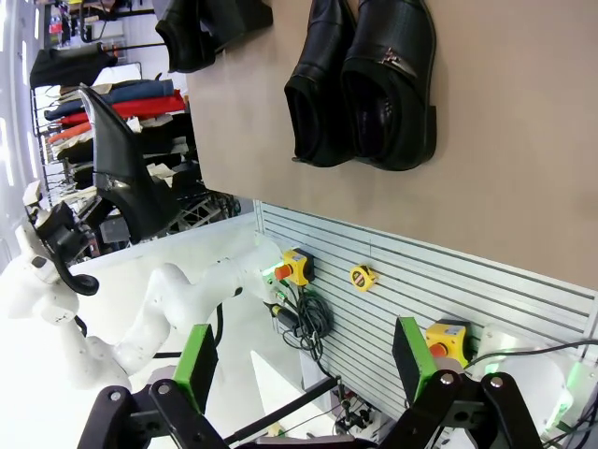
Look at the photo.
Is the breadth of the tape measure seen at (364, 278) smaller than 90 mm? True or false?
True
